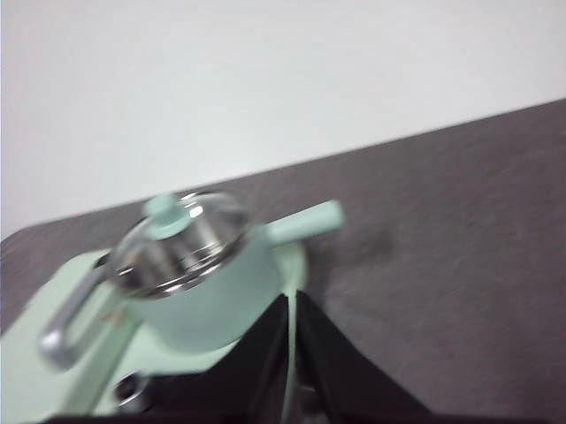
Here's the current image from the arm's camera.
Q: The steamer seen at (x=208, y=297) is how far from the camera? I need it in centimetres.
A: 35.1
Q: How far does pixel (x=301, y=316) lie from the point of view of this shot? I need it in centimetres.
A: 10.4
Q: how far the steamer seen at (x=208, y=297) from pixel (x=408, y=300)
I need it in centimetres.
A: 21.2
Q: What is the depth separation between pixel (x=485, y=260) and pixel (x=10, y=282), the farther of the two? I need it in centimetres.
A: 33.6
